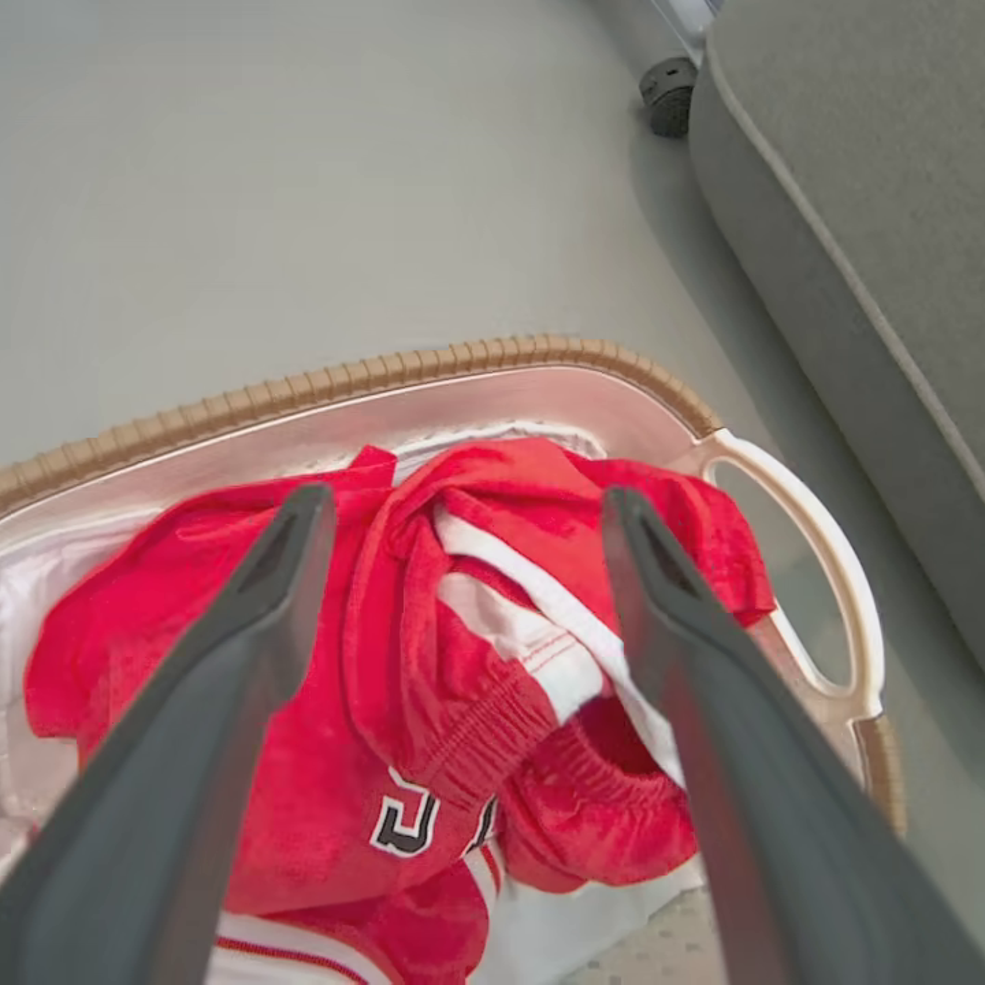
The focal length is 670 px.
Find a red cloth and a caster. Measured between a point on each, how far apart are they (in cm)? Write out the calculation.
Red cloth: at (422, 713), depth ≈ 17.9 cm
Caster: at (664, 86), depth ≈ 54.4 cm
Difference across the image ≈ 42.1 cm
Depth difference = 54.4 - 17.9 = 36.5 cm
Straight-line distance = sqrt(difference across the image^2 + depth difference^2) = sqrt(42.1^2 + 36.5^2) = 55.7 cm
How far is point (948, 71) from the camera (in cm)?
31.8
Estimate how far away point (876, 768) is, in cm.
22.7
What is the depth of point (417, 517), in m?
0.215
